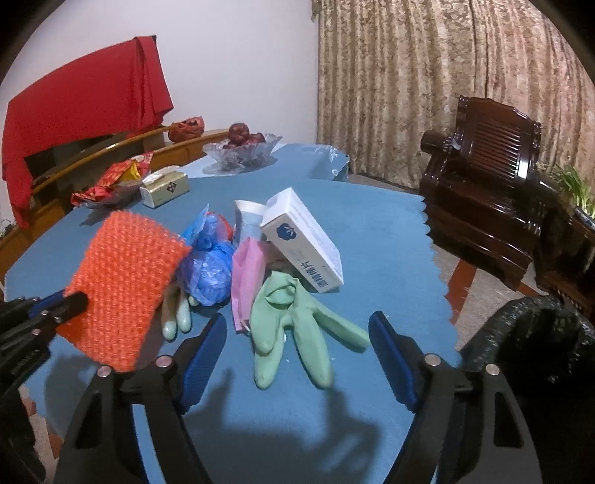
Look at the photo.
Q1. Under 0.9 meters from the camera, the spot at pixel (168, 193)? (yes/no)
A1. yes

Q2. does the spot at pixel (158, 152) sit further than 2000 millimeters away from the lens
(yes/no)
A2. no

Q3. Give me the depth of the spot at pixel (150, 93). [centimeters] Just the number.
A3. 84.6

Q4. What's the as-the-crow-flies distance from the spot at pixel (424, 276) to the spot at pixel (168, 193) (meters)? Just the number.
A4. 0.568

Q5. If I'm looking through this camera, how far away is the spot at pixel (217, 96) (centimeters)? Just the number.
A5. 143.6

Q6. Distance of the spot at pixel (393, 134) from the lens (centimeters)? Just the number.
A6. 178.8

